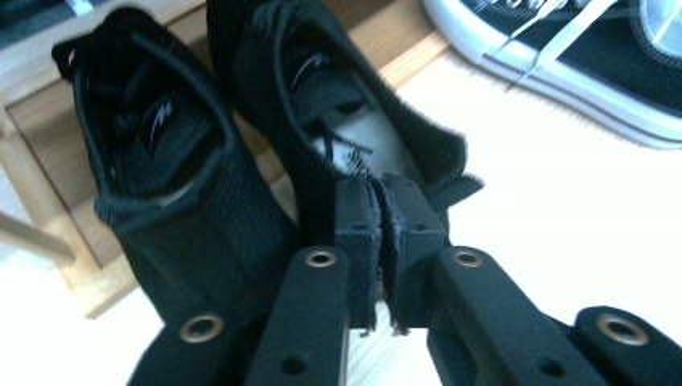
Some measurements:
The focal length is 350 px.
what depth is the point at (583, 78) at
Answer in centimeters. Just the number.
25.6
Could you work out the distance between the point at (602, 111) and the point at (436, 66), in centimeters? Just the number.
13.1
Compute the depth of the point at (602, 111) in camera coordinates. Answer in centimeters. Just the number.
26.1
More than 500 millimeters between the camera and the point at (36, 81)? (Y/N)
N
